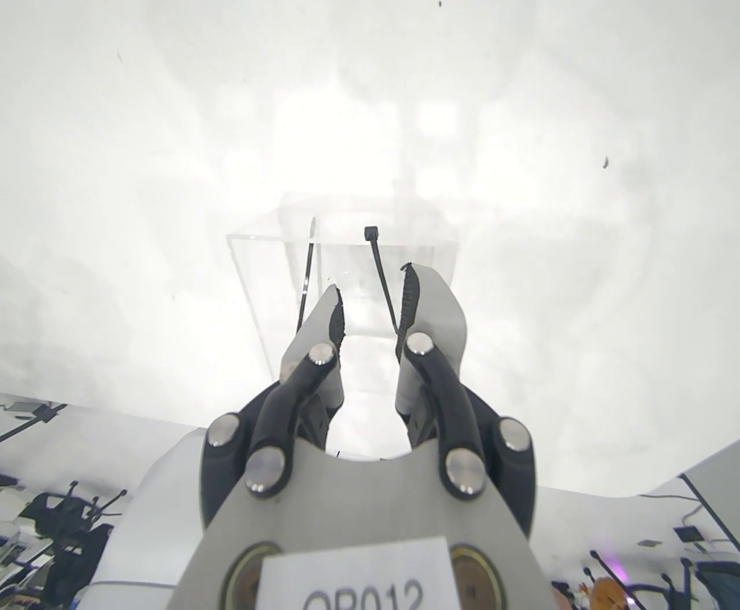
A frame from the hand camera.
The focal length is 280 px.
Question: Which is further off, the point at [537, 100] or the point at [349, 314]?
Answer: The point at [349, 314] is farther.

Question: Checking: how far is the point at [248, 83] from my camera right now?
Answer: Approximately 11.0 cm.

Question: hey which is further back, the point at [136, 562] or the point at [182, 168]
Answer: It would be the point at [136, 562].

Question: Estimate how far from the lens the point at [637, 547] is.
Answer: The point at [637, 547] sits about 183.8 cm away.

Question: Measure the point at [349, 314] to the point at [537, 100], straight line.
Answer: Close to 14.0 cm.

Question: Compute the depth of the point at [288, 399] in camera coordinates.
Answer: Estimated at 6.8 cm.

